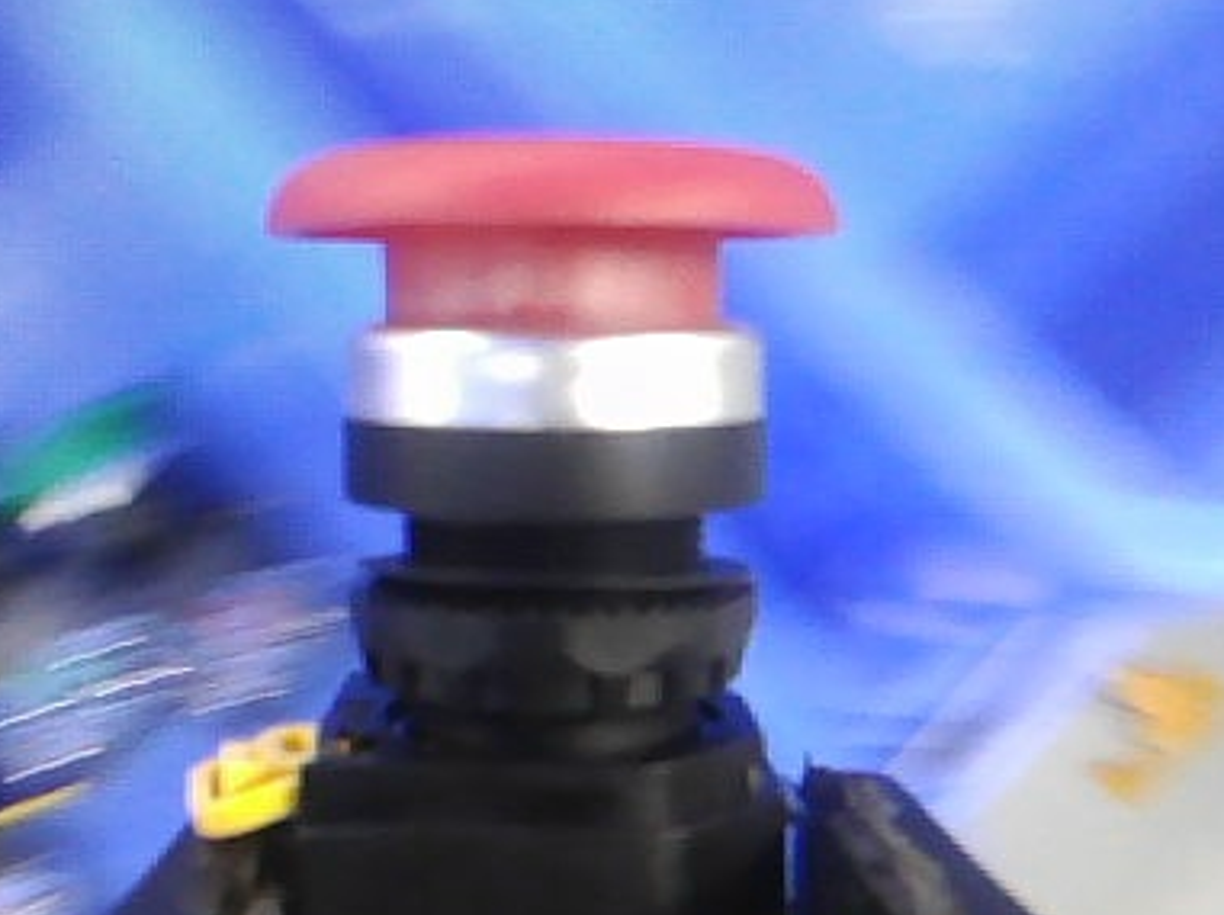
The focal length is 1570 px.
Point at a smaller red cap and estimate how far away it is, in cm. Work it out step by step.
Position in the image: (538, 235)
Edge pixels: (547, 331), (553, 139)
Apparent size = √((553 - 547)² + (331 - 139)²) = 192 px
Physical size ≈ 1.1 cm
Depth = focal length · physical size / apparent size = 1570 · 1.1 / 192 = 9.0 cm
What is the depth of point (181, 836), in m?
0.108
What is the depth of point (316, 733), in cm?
11.0
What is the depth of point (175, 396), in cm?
35.8
